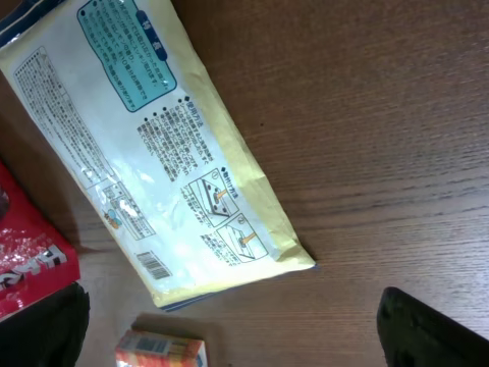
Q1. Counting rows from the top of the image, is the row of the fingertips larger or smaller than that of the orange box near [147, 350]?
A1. Smaller

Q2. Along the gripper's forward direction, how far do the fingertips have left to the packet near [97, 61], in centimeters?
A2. 12cm

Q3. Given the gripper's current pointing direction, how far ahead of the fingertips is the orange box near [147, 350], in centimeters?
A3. 12cm

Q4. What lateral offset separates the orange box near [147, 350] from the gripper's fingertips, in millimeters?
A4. 70mm to the left

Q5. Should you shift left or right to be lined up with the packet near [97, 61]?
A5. Left

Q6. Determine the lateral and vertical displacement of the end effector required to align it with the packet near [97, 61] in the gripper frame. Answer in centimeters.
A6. 8cm to the left and 6cm up

